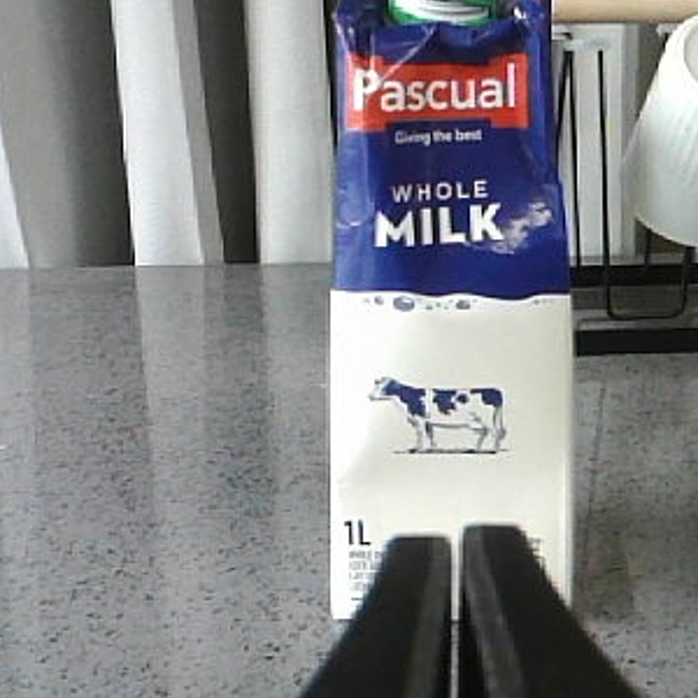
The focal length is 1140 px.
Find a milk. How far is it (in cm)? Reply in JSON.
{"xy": [450, 278], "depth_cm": 31.2}
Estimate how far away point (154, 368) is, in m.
0.578
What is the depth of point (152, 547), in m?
0.403
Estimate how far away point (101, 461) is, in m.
0.470
